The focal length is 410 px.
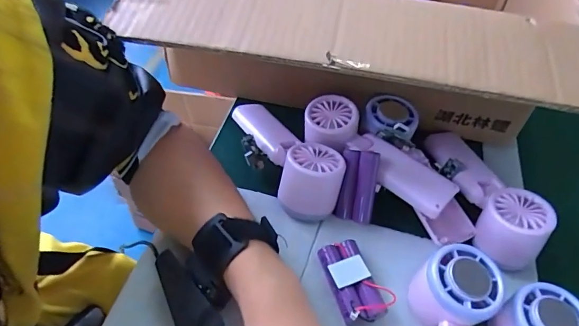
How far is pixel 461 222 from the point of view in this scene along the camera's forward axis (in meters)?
0.39

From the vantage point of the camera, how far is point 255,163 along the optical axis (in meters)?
0.41

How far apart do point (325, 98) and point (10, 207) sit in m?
0.29

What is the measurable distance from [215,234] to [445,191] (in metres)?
0.21

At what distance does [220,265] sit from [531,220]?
0.26 m

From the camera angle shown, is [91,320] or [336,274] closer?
[336,274]

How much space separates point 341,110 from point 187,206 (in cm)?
18.6

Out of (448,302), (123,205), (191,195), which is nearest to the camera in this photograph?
(448,302)

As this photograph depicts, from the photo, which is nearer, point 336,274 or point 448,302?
point 448,302

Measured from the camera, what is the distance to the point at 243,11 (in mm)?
398

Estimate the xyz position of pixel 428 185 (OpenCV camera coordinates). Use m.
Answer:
(0.128, 0.021, 0.376)

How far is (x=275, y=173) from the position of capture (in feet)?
1.36

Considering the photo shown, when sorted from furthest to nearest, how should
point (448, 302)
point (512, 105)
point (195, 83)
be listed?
point (195, 83) > point (512, 105) > point (448, 302)

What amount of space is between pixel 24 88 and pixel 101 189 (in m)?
1.02

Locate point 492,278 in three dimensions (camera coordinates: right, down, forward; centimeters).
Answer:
(15.1, 8.5, 30.3)

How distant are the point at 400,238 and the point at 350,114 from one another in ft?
0.43

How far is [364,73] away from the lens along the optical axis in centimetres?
30.4

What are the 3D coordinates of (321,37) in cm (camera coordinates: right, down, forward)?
(3.1, -12.2, 39.8)

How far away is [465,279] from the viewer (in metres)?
0.30

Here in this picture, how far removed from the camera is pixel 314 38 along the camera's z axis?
1.311ft

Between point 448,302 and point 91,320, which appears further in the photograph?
point 91,320

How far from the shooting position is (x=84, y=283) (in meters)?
0.46

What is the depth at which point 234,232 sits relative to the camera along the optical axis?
0.29m
